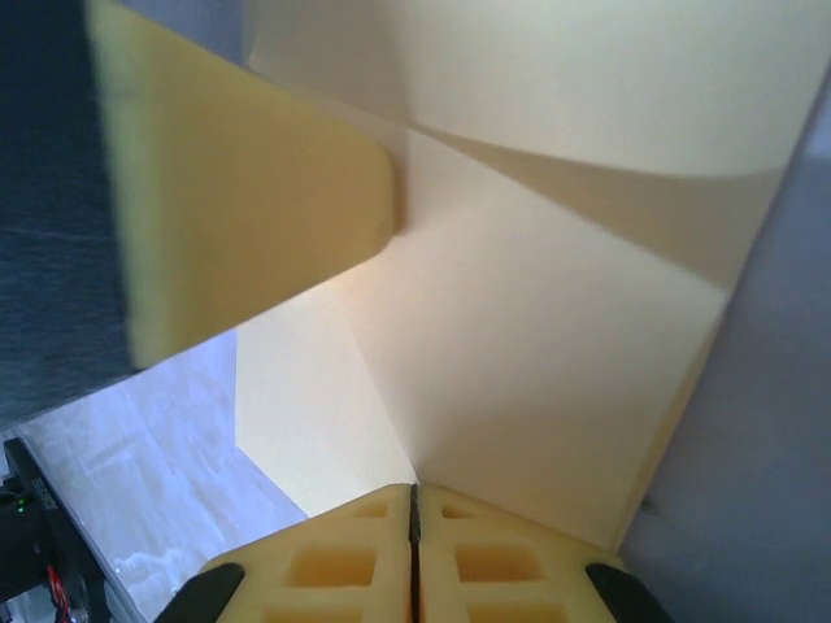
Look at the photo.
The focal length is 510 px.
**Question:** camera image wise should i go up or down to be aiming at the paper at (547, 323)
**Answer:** up

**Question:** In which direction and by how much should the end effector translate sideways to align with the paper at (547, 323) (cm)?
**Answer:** 1.7 cm to the right

